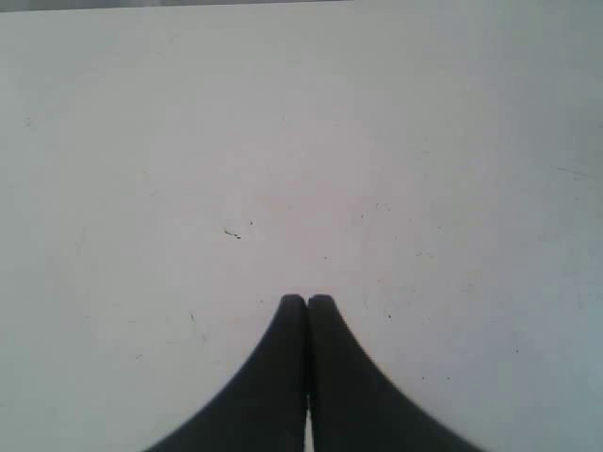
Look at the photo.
Depth to the spot at pixel x=26, y=334, please. No need to be exact. Answer in a sentence. It's 25 centimetres away.
Depth to the spot at pixel x=541, y=351, please. No need to be exact. Answer in a sentence. It's 24 centimetres away.
Depth to the spot at pixel x=189, y=323, please. No need to be exact. Answer in a sentence. It's 26 centimetres away.
Depth to the spot at pixel x=466, y=365, please. No need to be exact. Answer in a sentence. It's 24 centimetres away.
Depth to the spot at pixel x=331, y=128, please. No need to be exact. Answer in a sentence. It's 40 centimetres away.
Depth to the spot at pixel x=114, y=225, please. No need to be exact. Answer in a sentence. It's 31 centimetres away.
Say how far the spot at pixel x=541, y=351 is from the spot at pixel x=440, y=17. No need to be exact. Answer in a sentence. It comes to 47 centimetres.
The spot at pixel x=440, y=17 closer than 130 centimetres to the lens? Return a boolean. true
